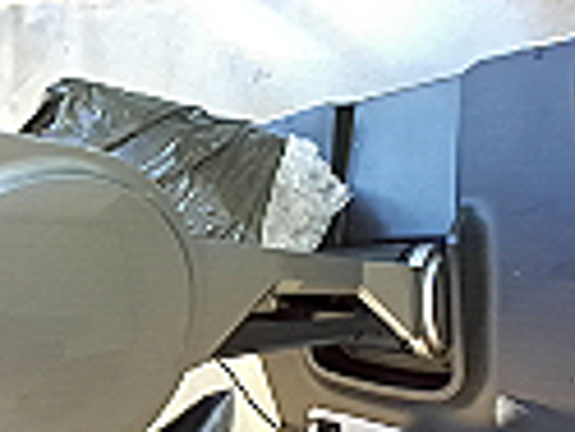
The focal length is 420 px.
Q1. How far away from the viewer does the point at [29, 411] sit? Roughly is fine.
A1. 15 centimeters

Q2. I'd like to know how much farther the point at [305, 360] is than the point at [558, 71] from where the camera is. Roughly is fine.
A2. 19 centimeters

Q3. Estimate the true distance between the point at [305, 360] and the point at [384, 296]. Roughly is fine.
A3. 29 centimeters

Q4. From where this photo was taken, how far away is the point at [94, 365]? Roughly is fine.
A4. 17 centimeters

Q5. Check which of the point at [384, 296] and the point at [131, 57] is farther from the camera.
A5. the point at [131, 57]

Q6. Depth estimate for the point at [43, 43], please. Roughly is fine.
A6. 208 centimeters

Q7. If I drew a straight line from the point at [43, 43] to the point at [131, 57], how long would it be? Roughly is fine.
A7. 88 centimeters

